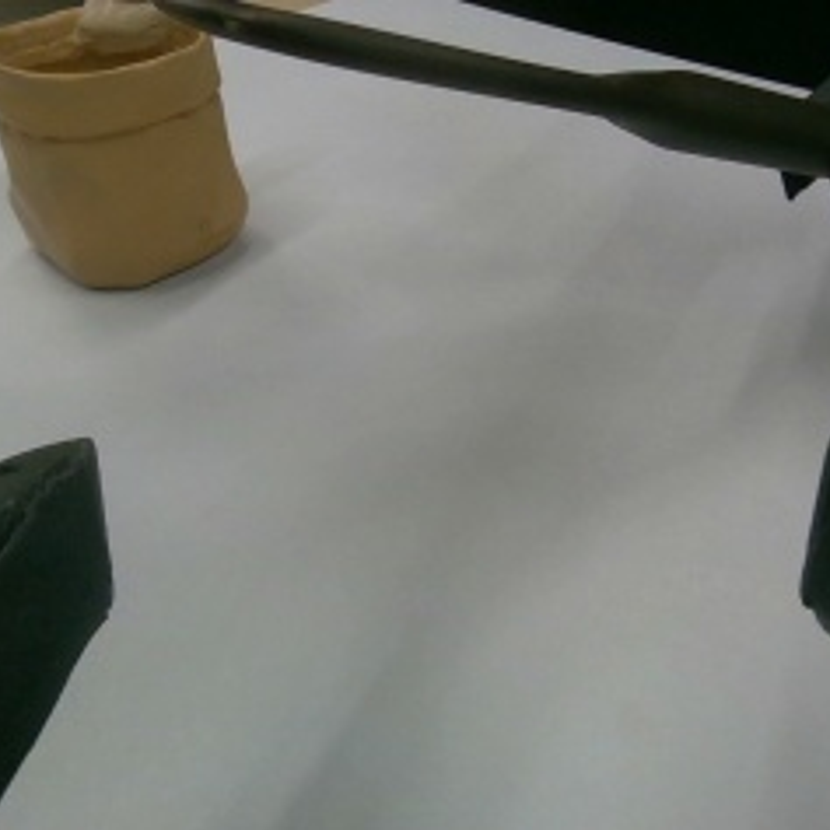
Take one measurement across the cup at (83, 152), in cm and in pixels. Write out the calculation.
Physical span ≈ 7.4 cm
Edges: (9, 173), (222, 115)
Span in pixels = √((222 − 9)² + (173 − 115)²) = 221 px
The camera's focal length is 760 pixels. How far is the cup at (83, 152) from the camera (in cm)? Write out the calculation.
Distance from the camera = focal length × physical span ÷ span in pixels = 760 × 7.4 ÷ 221 = 25.4 cm
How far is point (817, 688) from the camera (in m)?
0.18
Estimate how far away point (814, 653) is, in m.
0.19
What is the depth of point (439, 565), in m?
0.20
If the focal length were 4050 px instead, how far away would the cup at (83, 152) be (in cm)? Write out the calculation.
Distance from the camera = focal length × physical span ÷ span in pixels = 4050 × 7.4 ÷ 221 = 135.6 cm
